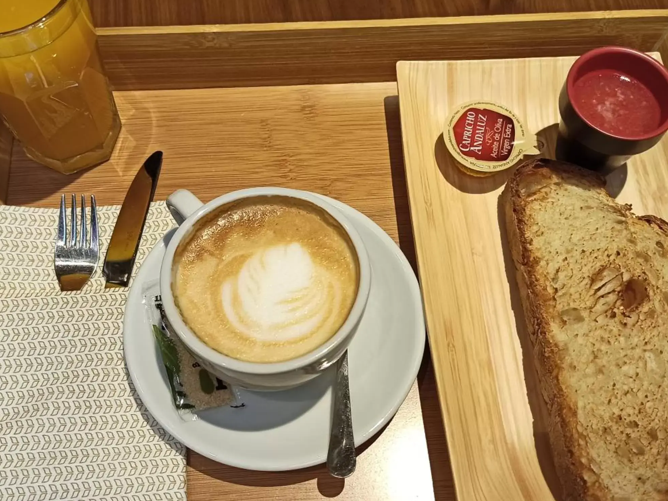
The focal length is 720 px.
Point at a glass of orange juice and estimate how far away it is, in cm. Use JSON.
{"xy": [24, 38], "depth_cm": 33.6}
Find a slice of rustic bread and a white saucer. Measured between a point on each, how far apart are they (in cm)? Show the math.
Slice of rustic bread: pixel (614, 353), depth: about 35.7 cm
White saucer: pixel (308, 403), depth: about 33.6 cm
Difference across the image: about 15.3 cm
Depth difference = 35.7 - 33.6 = 2.1 cm
Total distance = sqrt(difference across the image^2 + depth difference^2) = sqrt(15.3^2 + 2.1^2) = 15.4 cm
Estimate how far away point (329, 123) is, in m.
0.43
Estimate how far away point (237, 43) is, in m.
0.41
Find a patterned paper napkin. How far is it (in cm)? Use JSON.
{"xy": [60, 436], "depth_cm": 33.8}
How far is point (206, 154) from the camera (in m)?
0.42
